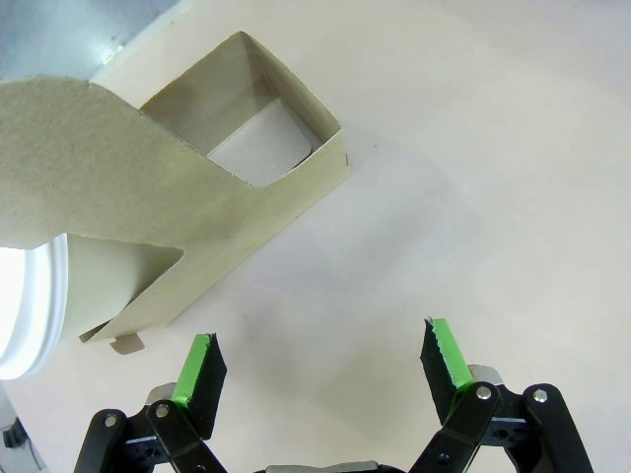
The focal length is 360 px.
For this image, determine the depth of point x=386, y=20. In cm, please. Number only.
25.3
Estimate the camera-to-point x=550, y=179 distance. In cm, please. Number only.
22.5
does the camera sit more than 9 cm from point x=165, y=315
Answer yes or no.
yes
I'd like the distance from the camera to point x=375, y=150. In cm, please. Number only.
24.4
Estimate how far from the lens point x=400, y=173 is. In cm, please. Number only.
24.1
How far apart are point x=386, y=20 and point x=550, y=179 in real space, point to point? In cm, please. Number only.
18.2
